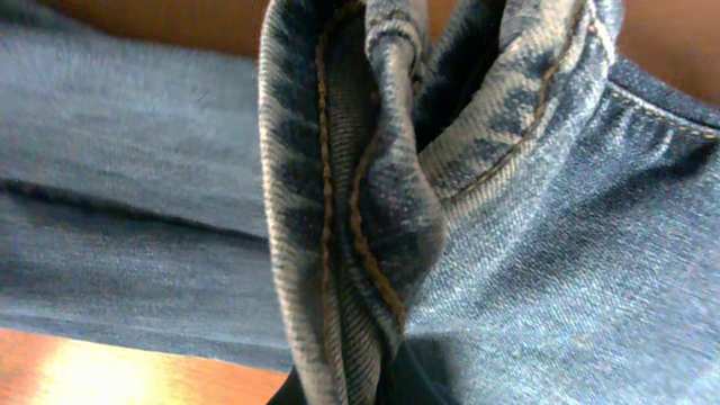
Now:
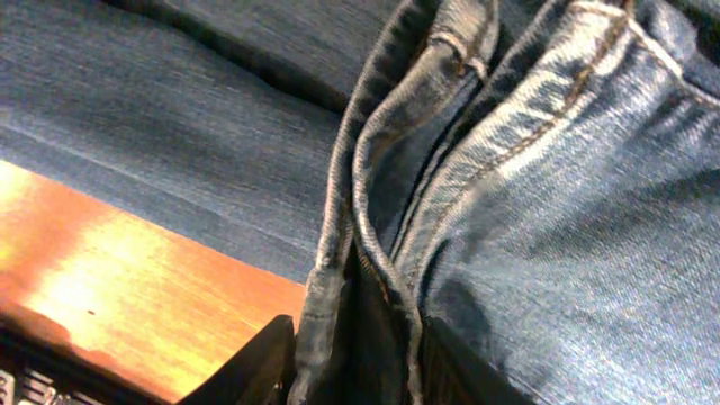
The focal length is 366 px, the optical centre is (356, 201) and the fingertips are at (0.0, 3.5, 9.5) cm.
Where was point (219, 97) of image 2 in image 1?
[39, 236]
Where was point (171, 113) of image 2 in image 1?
[10, 255]
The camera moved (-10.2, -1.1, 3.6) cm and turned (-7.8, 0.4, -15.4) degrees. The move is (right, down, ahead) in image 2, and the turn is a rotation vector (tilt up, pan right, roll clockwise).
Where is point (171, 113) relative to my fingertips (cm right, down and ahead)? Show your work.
Match in image 1: (10, 255)
Lens distortion: small
Corrected for the turn = (10, 255) rotated by (7.8, -0.4, 15.4) degrees = (8, 111)
Shift in x = 8 − 171 = -163 px
Pixels from centre = 8 − 356 = -348 px
Depth = (focal length × move right − pixels from centre × move ahead) / shift = (366 × (-10.2) − (-348) × 3.6) / (-163) = (-3733.2 − (-1252.8)) / (-163) = -2480.4 / (-163) = 15.2 cm
Right of the camera = (x − centre x) × depth / focal length = (171 − 356) × 15.2 / 366 = -7.7 cm
Down from the camera = (y − centre y) × depth / focal length = (113 − 201) × 15.2 / 366 = -3.7 cm
From the fingertips = (right, down, depth) − fingertips = (-7.7, -3.7, 15.2) − (0.0, 3.5, 9.5) = (-7.7, -7.2, 5.7) cm
Would closing now pinch that exact spot? no
